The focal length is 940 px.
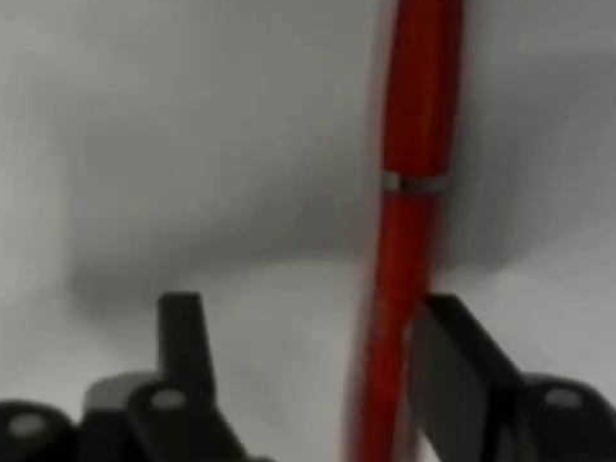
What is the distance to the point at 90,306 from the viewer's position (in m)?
0.191

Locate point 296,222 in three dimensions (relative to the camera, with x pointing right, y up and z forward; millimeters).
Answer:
(-3, 2, 192)

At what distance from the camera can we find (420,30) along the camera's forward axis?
0.176 metres

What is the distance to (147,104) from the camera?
7.10 inches

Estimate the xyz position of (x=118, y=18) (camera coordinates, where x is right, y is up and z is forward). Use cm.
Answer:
(-3.6, 4.0, 17.5)

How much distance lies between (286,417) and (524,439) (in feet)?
0.289

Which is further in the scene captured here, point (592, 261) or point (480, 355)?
point (592, 261)

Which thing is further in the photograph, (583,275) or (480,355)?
(583,275)

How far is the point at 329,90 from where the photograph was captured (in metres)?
0.185

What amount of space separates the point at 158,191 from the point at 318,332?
4.5cm

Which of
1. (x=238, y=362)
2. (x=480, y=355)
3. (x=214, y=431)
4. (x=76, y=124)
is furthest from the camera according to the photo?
(x=238, y=362)

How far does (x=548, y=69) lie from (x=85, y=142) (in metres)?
0.090

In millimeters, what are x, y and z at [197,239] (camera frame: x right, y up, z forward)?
(-22, -2, 190)

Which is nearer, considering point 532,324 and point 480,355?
point 480,355

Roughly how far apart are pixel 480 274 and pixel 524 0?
5.5 cm

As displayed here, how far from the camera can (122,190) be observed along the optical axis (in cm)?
18.5

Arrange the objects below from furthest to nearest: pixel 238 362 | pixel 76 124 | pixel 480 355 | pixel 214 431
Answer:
pixel 238 362
pixel 76 124
pixel 480 355
pixel 214 431

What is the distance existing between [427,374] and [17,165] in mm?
87

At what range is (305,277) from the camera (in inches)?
7.71

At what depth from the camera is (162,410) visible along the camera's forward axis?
0.122m

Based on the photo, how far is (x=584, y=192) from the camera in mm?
200

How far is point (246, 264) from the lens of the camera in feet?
0.635

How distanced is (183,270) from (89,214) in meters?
0.023
